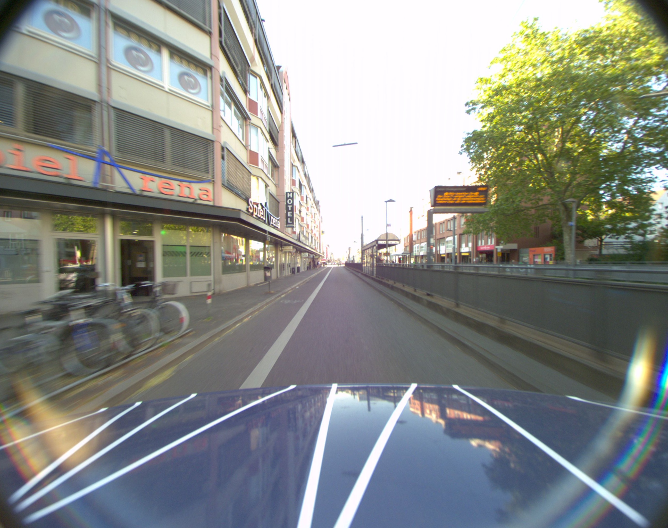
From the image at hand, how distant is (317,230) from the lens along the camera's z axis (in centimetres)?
6067

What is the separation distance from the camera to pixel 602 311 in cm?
234

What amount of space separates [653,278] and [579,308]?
43.3 ft

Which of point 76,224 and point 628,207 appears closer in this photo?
point 76,224

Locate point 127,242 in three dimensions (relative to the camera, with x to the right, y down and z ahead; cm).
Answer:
(-712, -82, 802)

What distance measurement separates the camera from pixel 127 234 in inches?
316

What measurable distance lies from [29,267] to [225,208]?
607 centimetres

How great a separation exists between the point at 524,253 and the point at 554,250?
182 inches

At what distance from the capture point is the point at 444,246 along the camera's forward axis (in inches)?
1961

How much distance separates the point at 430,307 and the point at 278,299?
6390 mm

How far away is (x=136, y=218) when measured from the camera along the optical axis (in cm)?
752

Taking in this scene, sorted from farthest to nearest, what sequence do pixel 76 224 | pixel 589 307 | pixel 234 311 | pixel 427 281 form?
pixel 76 224
pixel 234 311
pixel 427 281
pixel 589 307

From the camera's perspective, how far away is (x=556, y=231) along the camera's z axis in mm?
31334

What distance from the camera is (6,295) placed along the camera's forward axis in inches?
248

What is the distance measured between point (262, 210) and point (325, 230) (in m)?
58.1

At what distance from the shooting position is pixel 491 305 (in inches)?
158

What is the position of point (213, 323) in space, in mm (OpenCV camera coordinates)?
(-3190, 1490, 6126)

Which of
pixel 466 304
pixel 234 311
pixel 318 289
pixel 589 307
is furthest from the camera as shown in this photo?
pixel 318 289

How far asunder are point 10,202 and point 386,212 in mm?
13272

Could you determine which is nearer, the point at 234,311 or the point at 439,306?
the point at 439,306

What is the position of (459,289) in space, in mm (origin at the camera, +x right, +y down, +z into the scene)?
(2729, 507, 5151)

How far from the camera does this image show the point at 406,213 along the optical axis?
7474 centimetres

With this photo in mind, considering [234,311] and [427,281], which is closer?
[427,281]
